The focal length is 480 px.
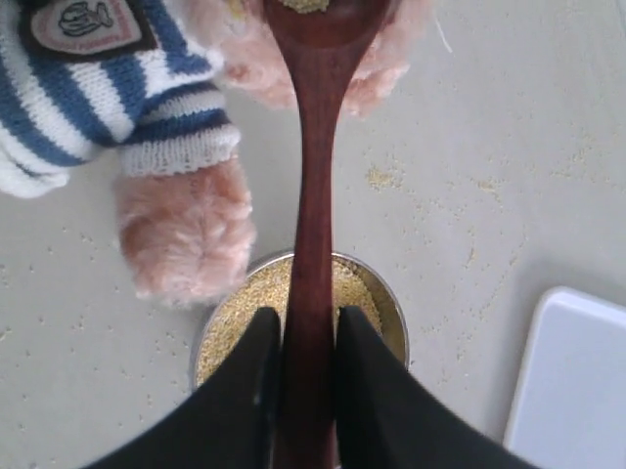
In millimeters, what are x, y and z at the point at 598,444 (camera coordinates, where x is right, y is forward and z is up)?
(278, 471, -223)

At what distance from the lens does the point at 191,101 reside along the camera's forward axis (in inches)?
6.80

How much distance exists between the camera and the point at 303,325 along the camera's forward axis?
0.331 ft

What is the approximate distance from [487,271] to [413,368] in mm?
107

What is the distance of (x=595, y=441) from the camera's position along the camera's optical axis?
47.0 centimetres

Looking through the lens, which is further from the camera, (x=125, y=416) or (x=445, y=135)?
(x=445, y=135)

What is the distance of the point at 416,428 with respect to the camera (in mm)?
69

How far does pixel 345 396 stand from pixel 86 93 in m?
0.118

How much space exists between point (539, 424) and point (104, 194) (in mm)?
416

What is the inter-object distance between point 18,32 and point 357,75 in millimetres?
123

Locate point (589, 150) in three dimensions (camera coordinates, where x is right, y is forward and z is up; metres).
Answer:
(0.266, 0.466, 0.061)

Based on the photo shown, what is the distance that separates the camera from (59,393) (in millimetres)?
297

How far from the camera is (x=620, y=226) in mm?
483

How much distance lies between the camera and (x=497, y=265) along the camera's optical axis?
1.394ft

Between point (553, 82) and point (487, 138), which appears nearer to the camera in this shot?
point (487, 138)

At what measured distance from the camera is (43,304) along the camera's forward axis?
0.965 feet

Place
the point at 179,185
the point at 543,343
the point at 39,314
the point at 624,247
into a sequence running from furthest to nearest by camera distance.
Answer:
the point at 624,247
the point at 543,343
the point at 39,314
the point at 179,185

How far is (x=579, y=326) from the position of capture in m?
0.459

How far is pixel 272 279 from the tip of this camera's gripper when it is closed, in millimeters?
170

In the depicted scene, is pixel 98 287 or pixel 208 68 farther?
pixel 98 287

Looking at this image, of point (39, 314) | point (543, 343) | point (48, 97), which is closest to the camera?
point (48, 97)

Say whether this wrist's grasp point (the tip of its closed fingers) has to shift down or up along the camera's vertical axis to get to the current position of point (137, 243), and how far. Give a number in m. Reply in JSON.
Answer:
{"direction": "up", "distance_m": 0.022}

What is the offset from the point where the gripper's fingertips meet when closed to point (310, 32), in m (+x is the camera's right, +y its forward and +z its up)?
(0.000, 0.000, 0.077)

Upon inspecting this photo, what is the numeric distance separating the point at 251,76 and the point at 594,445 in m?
0.497

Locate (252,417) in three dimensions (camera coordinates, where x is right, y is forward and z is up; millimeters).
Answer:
(-9, 71, -30)

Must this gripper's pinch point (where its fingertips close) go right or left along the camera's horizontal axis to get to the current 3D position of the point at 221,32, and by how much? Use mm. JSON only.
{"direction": "left", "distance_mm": 25}

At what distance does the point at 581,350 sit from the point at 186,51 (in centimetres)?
46.0
